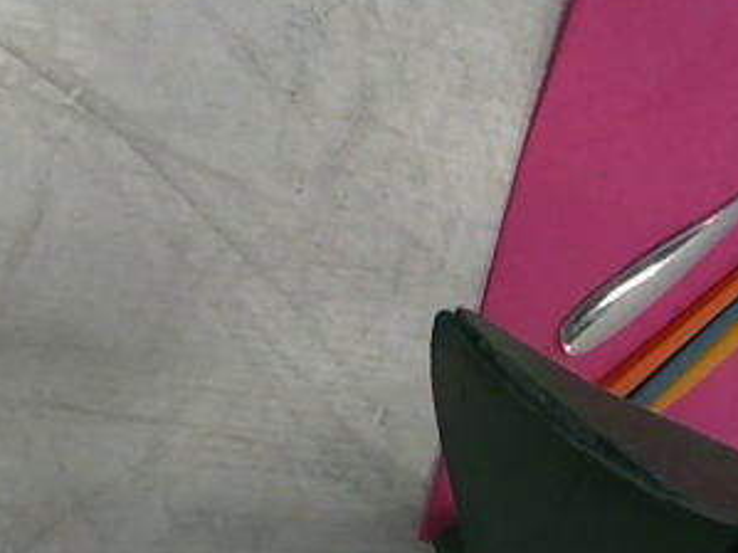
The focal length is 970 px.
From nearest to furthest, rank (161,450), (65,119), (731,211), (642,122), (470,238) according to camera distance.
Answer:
(65,119)
(161,450)
(470,238)
(642,122)
(731,211)

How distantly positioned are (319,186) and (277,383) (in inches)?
2.19

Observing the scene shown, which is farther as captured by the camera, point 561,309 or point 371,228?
point 561,309

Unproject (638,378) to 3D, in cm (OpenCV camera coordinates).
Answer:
(8.4, 3.2, 33.1)

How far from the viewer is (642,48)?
32.2 centimetres

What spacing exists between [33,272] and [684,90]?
21.9 cm

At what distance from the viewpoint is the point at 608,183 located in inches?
12.64

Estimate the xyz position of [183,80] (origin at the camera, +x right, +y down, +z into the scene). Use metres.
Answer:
(-0.048, -0.051, 0.246)

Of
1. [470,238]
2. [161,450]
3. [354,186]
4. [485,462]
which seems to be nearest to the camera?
[485,462]

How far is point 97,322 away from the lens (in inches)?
9.50

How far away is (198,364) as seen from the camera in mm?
257

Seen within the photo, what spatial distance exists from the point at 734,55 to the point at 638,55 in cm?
4.3

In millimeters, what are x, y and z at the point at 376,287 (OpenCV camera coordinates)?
(1, 3, 283)

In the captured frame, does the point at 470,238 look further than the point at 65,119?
Yes

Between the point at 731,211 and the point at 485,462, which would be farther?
the point at 731,211

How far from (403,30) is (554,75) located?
5.4 centimetres

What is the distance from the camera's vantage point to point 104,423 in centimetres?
24.6

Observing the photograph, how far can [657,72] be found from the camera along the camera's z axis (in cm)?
32.6

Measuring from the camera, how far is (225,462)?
26.5 cm

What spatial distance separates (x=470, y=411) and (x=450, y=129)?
16.6cm

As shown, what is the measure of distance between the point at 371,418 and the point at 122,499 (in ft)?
0.250

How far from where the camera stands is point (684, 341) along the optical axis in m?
0.339

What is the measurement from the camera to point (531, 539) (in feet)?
0.365
